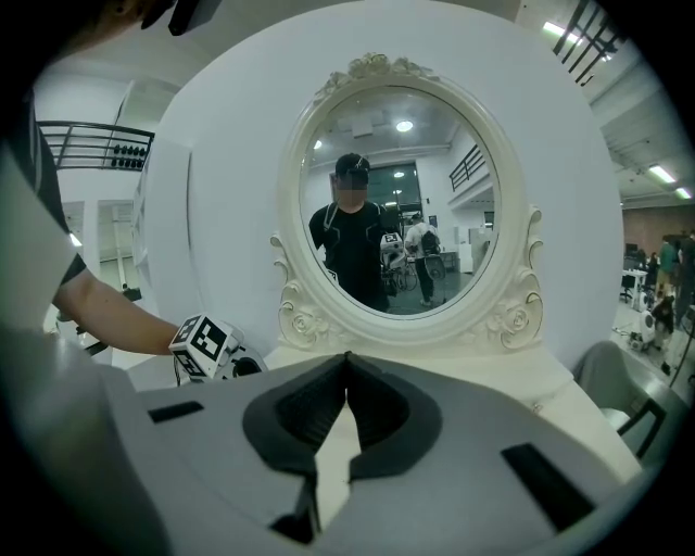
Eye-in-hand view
What's the camera depth reading for point 397,177? Measure in inches. approx. 13.2 in
please estimate depth for point 388,244
Measure in inches. approx. 14.4 in
Give the range difference of point 384,159 relative to point 349,425. Measure in inches. approx. 2.3 in
Guess how far point 452,244 is from the lens. Measure in inches. approx. 12.8 in
Along the viewing direction, how far away is point 349,230? Measure in inches. approx. 14.7 in
